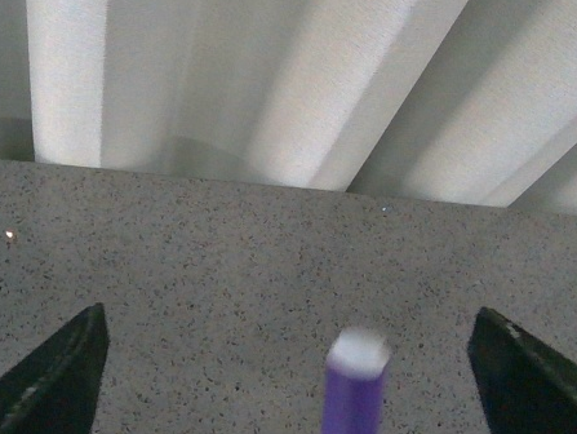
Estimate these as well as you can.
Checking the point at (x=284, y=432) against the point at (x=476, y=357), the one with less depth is the point at (x=476, y=357).
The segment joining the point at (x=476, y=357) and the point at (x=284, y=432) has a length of 19.0 cm.
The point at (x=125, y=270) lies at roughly 29.6 cm from the camera.
